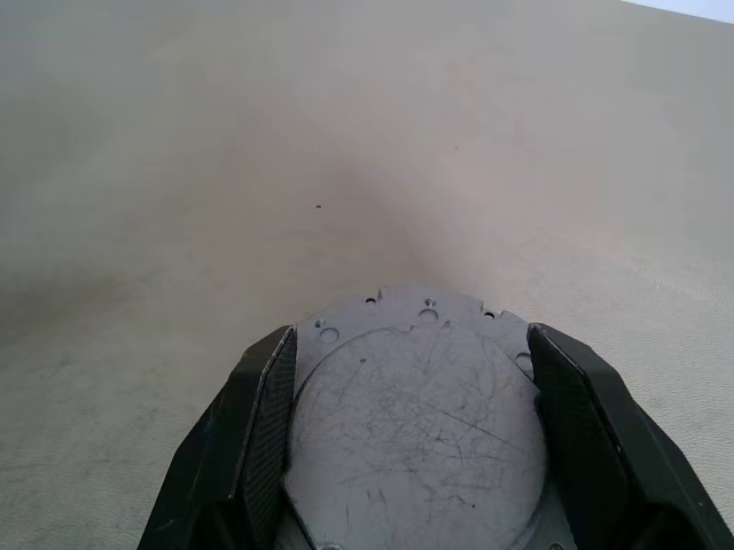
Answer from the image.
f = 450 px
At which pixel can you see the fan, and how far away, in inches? I can't tell, because I don't see any fan.
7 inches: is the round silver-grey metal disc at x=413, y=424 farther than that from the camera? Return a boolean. False
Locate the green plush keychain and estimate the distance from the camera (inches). This photo doesn't show any green plush keychain.
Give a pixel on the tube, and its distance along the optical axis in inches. I'd need a view that shows the tube, and this one doesn't.
